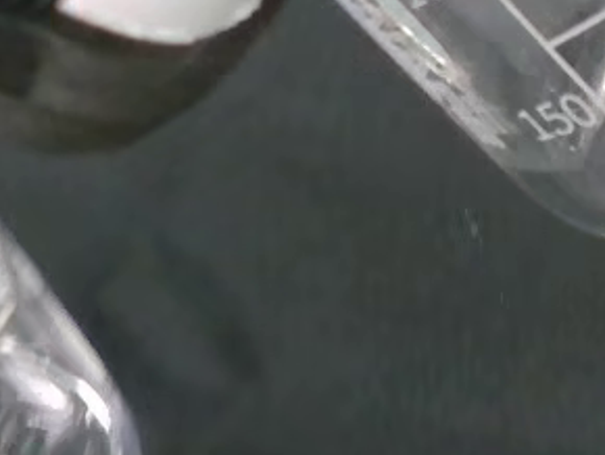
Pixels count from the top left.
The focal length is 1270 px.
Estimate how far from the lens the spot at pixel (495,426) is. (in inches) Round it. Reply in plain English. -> The range from the camera to the spot at pixel (495,426) is 9 in.
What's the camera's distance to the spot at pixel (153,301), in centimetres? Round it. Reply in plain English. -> The spot at pixel (153,301) appears at a camera distance of 27 cm.
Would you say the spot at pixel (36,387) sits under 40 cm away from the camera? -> yep
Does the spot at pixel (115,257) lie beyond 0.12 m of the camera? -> yep
